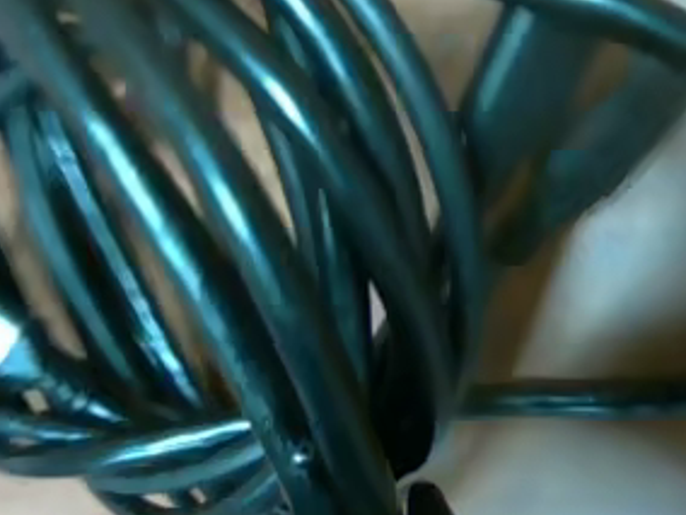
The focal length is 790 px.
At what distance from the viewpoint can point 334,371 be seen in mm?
76

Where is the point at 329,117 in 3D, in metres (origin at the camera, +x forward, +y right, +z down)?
(0.079, -0.001, -0.014)

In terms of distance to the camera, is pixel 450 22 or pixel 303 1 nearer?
pixel 303 1

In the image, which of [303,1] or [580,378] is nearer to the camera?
[303,1]

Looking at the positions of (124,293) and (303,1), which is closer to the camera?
(303,1)

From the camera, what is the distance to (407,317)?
0.275 feet

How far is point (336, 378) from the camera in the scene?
0.251ft

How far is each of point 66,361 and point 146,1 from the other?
5.2cm

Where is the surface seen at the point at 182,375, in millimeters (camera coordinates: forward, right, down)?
(101, -20, 15)

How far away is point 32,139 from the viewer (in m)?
0.099

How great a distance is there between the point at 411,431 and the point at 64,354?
49mm

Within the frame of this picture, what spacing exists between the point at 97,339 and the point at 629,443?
0.242 ft

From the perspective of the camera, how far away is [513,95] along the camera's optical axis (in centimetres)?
9.3

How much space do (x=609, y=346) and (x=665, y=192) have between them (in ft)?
0.075

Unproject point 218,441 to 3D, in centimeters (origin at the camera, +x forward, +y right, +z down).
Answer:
(9.6, -1.5, 2.2)

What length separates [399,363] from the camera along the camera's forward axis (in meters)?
0.088

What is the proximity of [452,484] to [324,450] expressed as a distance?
0.049 meters

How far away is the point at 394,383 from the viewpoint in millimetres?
90

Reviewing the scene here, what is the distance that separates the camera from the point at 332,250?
8.3 cm

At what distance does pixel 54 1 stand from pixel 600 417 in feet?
0.277

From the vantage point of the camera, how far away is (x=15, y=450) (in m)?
0.107
